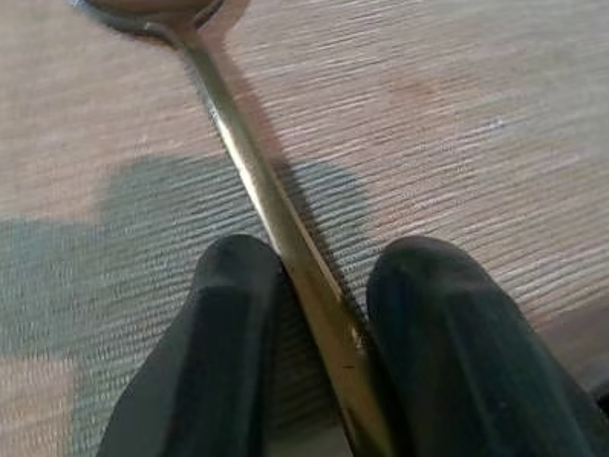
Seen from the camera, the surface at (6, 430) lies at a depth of 9 centimeters.
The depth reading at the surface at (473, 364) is 7 centimeters.
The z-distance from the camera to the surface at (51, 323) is 10 centimeters.
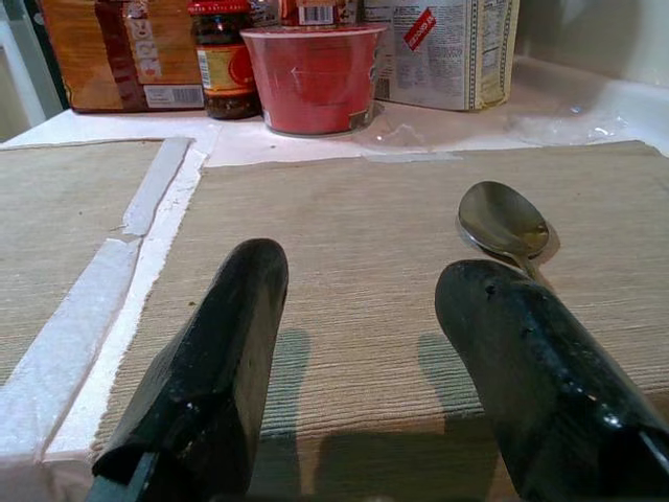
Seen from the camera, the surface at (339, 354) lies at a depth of 15 centimeters.
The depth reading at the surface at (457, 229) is 22 centimeters.
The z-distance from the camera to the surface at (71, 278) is 20 centimeters.
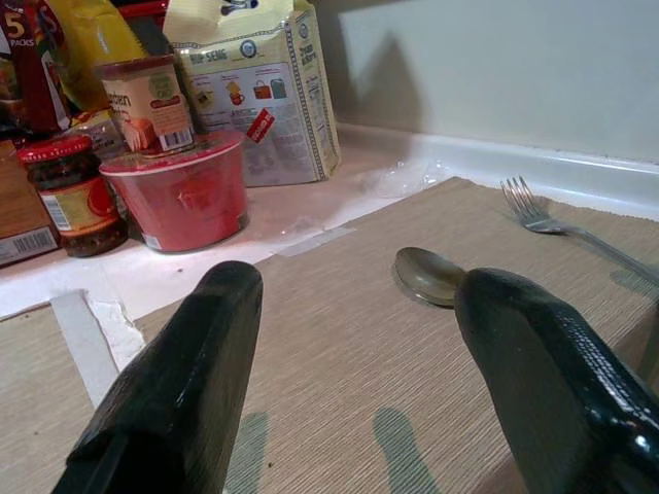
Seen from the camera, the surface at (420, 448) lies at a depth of 18 centimeters.
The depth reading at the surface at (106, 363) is 26 centimeters.
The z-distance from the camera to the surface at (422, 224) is 37 centimeters.
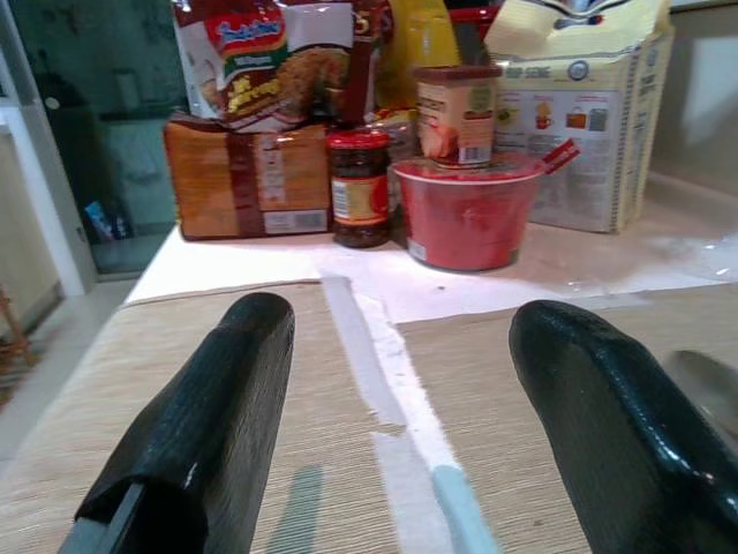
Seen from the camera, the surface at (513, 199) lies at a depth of 38 centimeters.
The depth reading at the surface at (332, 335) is 33 centimeters.
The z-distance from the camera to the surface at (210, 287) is 40 centimeters.
